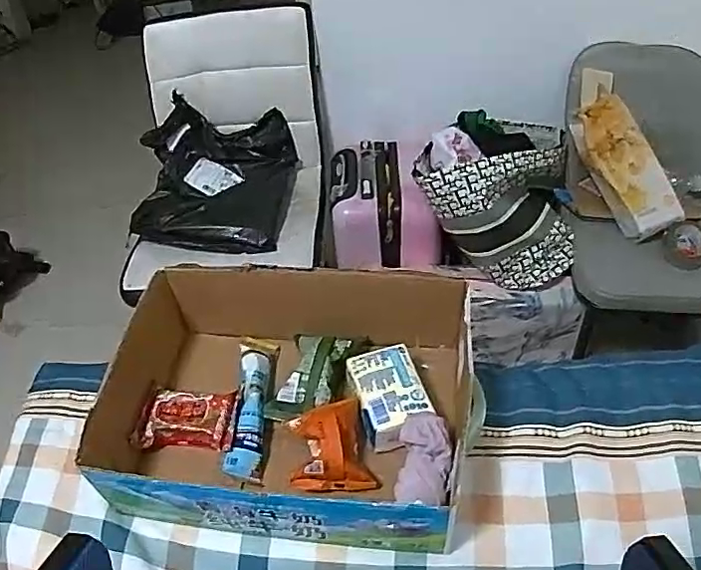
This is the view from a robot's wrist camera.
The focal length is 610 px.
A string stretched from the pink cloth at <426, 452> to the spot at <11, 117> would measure 11 feet.
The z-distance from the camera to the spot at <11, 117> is 10 feet.
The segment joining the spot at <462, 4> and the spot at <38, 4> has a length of 14 feet.
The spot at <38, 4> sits 14 feet from the camera.
